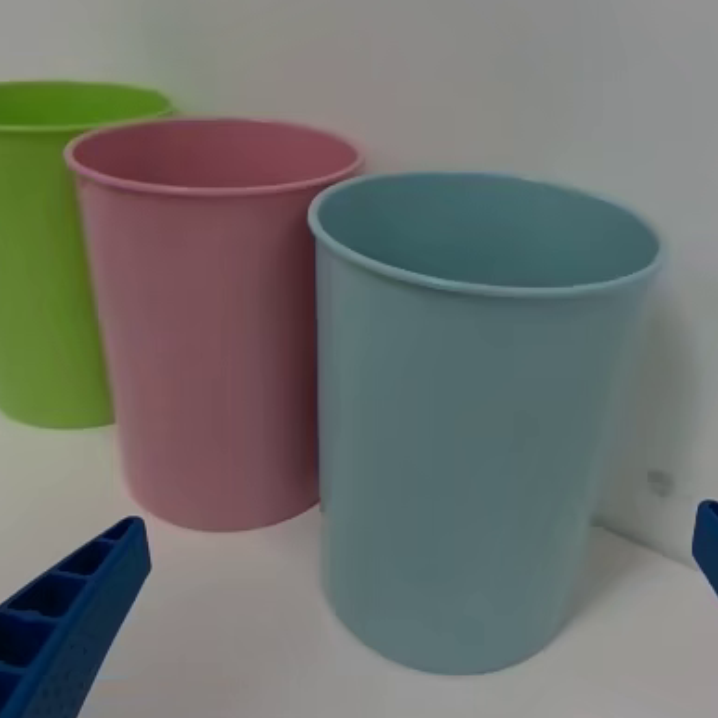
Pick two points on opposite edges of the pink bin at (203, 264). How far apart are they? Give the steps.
Real size ~ 26.8 cm
Edges: (213, 119), (213, 529)
Apparent size = 529 - 119 = 410 px
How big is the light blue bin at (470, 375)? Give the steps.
Real size ~ 26.4 cm
Edges: (483, 175), (501, 666)
Apparent size = sqrt((501 - 483)**2 + (666 - 175)**2) = 491 px
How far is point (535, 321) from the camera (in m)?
0.28
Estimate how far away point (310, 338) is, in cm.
42.1
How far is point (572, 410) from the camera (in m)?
0.31
